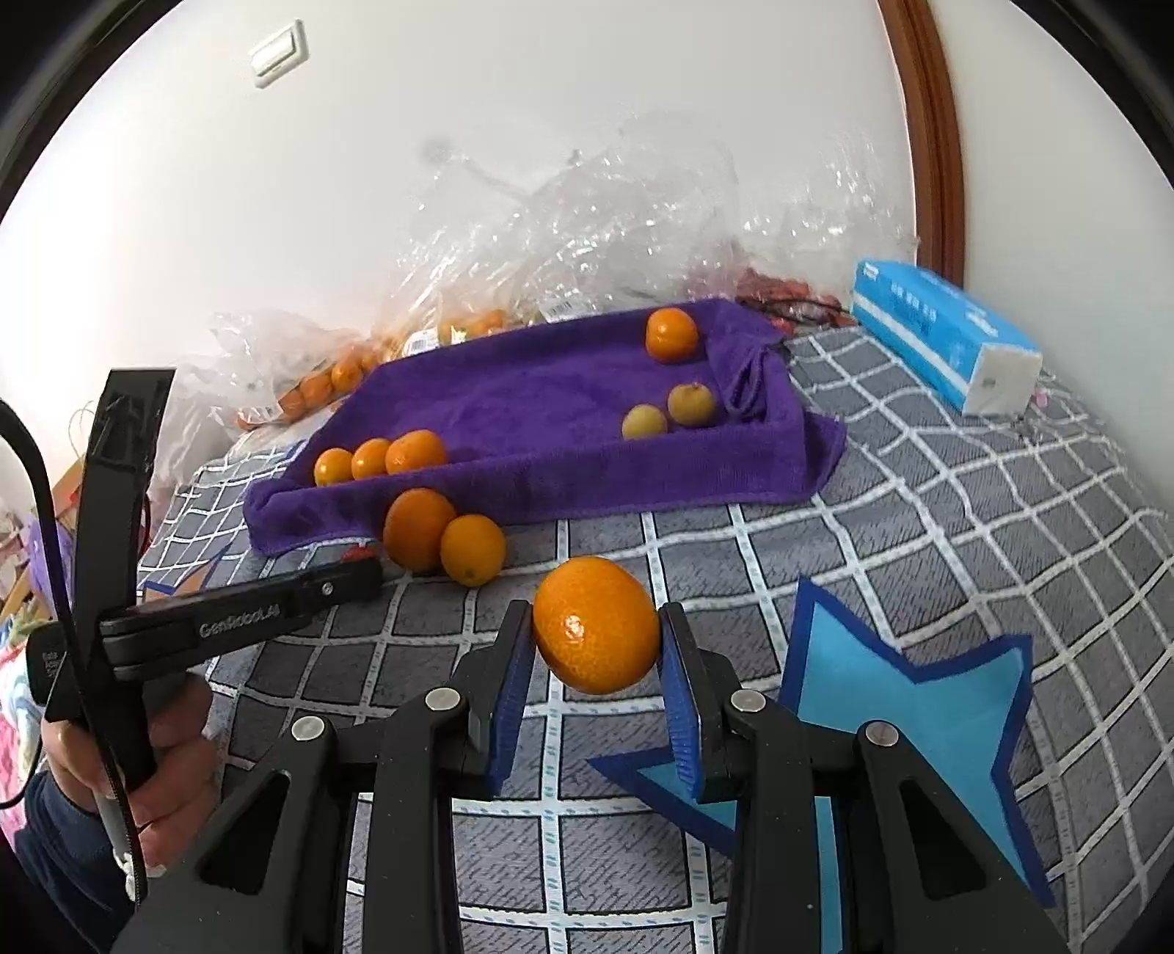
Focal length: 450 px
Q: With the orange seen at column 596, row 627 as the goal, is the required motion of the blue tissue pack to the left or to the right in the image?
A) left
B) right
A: A) left
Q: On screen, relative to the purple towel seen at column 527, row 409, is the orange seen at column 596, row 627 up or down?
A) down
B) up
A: A) down
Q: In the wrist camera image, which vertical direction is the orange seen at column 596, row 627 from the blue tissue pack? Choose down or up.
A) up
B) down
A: B) down
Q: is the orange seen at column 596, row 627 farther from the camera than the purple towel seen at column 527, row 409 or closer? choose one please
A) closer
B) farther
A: A) closer
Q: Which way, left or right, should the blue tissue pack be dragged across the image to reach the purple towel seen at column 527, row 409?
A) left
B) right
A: A) left
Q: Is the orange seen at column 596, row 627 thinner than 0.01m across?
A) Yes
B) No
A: B) No
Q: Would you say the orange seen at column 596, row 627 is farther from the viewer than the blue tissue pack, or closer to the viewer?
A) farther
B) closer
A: B) closer
